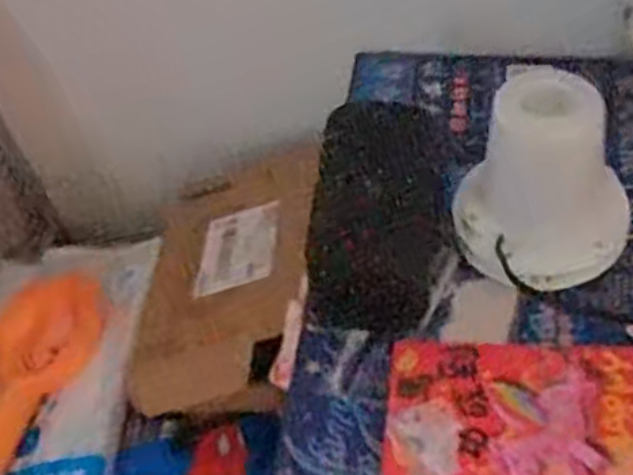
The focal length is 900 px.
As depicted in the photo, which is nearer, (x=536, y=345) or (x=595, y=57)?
(x=536, y=345)

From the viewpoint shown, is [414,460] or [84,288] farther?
[84,288]

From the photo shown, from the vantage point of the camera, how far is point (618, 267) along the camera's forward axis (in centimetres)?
50.8

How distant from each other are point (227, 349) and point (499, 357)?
19.8 centimetres

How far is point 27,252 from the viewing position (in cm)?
74.7

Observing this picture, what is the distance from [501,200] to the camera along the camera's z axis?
19.35 inches

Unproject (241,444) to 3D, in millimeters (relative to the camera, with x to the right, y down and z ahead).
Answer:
(-47, 134, 584)

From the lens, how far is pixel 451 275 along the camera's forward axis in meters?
0.515

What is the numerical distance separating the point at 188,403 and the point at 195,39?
310 millimetres

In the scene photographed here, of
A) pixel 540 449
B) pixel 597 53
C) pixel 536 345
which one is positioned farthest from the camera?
pixel 597 53

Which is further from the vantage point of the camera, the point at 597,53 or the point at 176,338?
the point at 176,338

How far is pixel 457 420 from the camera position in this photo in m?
0.451

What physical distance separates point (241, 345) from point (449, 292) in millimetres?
156

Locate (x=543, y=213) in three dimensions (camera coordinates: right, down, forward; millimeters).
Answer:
(126, -14, 491)

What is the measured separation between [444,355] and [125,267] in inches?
11.35

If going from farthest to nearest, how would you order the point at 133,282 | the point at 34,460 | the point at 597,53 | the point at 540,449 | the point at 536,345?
the point at 133,282, the point at 34,460, the point at 597,53, the point at 536,345, the point at 540,449

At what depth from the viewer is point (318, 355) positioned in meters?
0.489

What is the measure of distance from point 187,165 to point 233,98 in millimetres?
68

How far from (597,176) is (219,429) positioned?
0.287 m

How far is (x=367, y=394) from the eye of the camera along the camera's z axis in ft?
1.544

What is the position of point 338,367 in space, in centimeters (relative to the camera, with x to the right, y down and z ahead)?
(1.3, 7.0, 48.2)

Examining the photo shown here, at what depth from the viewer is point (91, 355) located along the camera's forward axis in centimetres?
63.9

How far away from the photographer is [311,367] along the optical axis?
486mm
